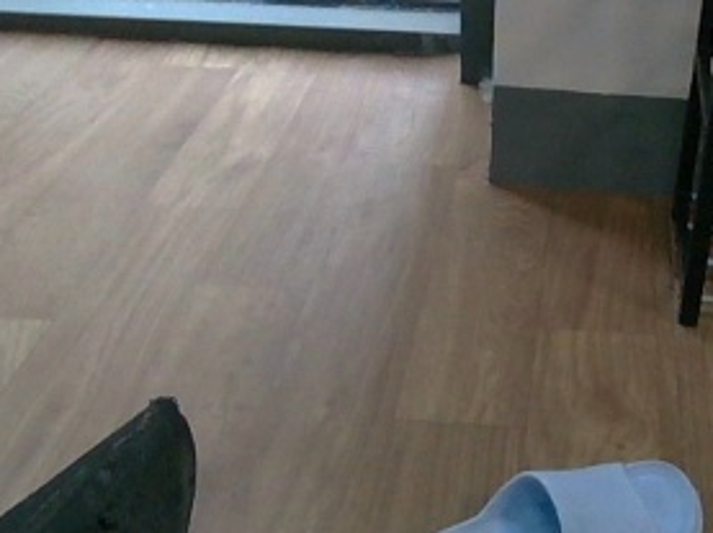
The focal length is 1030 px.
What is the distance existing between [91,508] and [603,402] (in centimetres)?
74.1

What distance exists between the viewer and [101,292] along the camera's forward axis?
0.981 m

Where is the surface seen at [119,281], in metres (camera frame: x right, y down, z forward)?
(-0.215, 0.013, 0.994)

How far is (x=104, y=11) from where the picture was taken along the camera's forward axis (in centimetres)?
150.4

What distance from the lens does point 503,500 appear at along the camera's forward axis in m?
0.687

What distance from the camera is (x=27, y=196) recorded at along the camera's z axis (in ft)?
3.720

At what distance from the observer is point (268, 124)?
1.231 metres

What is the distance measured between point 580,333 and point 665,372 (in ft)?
0.271

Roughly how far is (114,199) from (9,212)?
104 mm

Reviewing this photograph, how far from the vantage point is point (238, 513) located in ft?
2.444

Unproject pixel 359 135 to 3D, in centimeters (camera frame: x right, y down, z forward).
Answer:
(0.5, -15.1, 118.9)

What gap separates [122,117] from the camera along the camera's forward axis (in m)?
1.271

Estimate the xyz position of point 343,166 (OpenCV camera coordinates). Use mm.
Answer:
(-11, -110, 1135)

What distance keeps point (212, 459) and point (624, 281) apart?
1.274 feet

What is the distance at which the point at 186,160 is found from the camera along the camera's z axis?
3.858 ft

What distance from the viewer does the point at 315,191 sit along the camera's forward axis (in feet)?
3.589

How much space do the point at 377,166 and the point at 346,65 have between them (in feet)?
0.897

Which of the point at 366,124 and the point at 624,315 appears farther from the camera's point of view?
the point at 366,124

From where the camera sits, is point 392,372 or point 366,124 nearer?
point 392,372

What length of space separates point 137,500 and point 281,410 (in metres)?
0.742
